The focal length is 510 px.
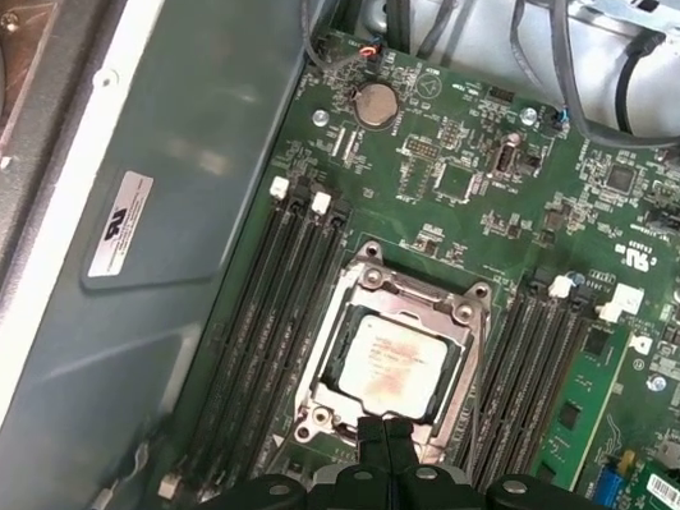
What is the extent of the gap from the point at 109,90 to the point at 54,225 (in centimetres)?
2.9

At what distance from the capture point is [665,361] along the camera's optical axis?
0.236 metres

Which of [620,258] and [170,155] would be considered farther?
[620,258]

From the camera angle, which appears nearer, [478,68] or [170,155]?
[170,155]

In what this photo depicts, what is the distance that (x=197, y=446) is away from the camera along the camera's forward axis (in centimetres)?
25.0

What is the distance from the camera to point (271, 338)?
245 mm

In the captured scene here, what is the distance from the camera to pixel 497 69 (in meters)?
0.255

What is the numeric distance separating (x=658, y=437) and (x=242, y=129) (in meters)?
0.237

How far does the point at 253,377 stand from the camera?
24.8 cm

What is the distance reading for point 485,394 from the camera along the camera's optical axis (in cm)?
23.8

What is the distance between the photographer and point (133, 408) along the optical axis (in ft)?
0.695

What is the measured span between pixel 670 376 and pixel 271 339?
191 millimetres

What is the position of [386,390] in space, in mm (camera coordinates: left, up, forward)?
(-22, -63, 236)

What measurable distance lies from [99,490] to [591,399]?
0.674ft

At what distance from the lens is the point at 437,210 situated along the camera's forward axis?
0.244 metres

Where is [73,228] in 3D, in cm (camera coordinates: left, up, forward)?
(5.3, 0.5, 10.2)

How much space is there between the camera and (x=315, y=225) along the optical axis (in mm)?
242

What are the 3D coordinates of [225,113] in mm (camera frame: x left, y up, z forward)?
(41, 51, 184)

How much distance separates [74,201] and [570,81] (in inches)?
7.27

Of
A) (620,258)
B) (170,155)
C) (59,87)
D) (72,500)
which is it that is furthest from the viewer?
(620,258)

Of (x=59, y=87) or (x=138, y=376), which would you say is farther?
(x=138, y=376)

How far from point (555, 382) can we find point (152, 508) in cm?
20.4

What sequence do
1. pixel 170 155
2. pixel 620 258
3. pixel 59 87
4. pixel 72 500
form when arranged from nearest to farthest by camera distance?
pixel 59 87 → pixel 170 155 → pixel 72 500 → pixel 620 258
